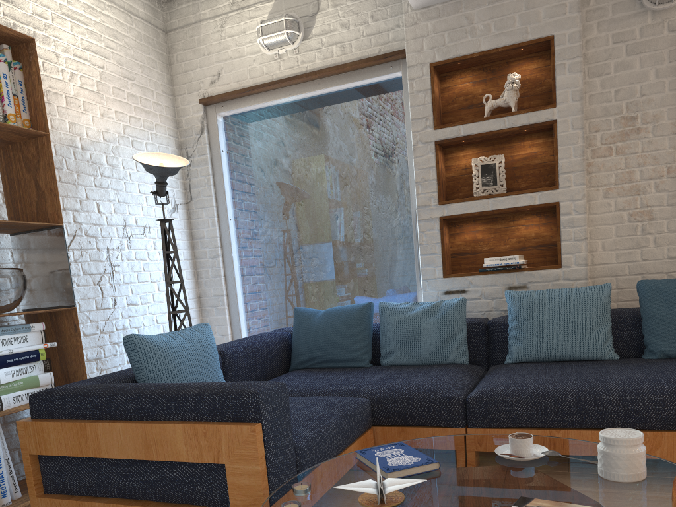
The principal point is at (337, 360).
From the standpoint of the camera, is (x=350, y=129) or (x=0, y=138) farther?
(x=350, y=129)

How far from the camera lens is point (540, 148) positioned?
3.39 metres

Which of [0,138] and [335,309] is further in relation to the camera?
[335,309]

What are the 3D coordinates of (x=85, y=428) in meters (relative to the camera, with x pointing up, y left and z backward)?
(-0.24, 0.89, -2.02)

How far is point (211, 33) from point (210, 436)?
3.42 metres

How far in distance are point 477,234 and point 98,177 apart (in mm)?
2379

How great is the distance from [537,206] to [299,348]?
63.4 inches

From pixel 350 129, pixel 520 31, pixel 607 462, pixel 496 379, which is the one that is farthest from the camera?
pixel 350 129

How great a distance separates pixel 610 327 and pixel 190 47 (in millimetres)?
3436

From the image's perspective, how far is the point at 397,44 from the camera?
3593mm

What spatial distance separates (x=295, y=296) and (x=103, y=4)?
221 cm

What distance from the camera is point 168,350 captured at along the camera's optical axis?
2386mm

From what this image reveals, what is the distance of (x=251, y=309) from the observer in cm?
442

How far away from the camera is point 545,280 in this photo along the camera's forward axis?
3335 mm

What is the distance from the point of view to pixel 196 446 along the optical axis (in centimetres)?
185

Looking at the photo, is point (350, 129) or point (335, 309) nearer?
point (335, 309)

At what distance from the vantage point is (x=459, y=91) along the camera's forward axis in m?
3.50

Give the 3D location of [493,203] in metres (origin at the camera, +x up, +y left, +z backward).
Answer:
(0.92, -0.91, -3.37)

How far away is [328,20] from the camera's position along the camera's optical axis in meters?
3.73

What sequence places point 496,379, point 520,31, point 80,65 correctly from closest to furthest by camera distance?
1. point 496,379
2. point 520,31
3. point 80,65

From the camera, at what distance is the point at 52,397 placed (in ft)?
6.92

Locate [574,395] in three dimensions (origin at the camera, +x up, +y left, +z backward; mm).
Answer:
(-143, -986, -2397)

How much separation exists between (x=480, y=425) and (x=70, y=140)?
111 inches
